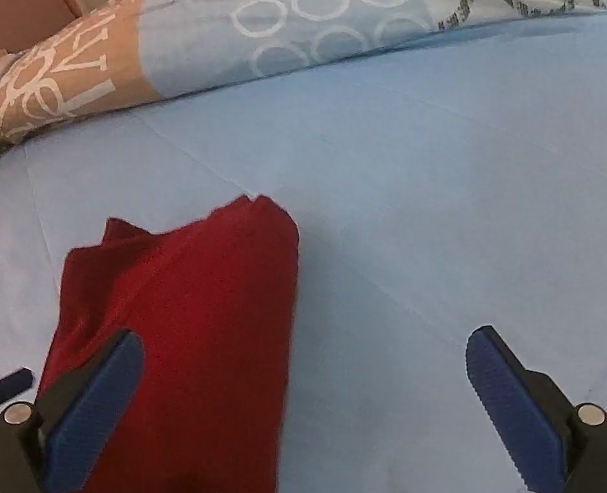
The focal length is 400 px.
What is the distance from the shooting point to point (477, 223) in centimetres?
31.9

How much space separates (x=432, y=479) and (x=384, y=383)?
7.6 cm

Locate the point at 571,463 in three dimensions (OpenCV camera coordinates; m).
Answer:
(0.053, 0.044, 0.057)

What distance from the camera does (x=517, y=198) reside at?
1.059 feet

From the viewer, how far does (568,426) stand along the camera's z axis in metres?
0.064

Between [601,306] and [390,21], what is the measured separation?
492mm

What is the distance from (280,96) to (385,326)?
1.319 feet

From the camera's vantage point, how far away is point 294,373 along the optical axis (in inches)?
10.96

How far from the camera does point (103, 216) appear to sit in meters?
0.483

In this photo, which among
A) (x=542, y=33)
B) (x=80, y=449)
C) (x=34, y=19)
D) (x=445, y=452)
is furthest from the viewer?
(x=34, y=19)

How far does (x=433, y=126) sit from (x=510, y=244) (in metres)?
0.183

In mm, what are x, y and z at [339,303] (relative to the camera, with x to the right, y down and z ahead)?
(28, 45, 307)

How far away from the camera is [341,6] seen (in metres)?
0.530

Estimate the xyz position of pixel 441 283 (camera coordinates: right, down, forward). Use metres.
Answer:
(0.106, 0.029, 0.293)

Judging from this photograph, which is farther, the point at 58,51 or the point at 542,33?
the point at 58,51

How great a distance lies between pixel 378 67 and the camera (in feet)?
1.782

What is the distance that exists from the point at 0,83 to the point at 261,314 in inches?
41.01

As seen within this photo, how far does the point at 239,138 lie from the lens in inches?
20.07

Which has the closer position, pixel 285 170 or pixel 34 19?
pixel 285 170

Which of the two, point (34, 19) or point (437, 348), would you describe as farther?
point (34, 19)

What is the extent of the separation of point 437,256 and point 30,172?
0.785 m

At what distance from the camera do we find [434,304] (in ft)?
0.931

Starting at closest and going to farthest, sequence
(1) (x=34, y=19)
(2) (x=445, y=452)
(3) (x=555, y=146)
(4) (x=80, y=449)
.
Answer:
(4) (x=80, y=449) → (2) (x=445, y=452) → (3) (x=555, y=146) → (1) (x=34, y=19)
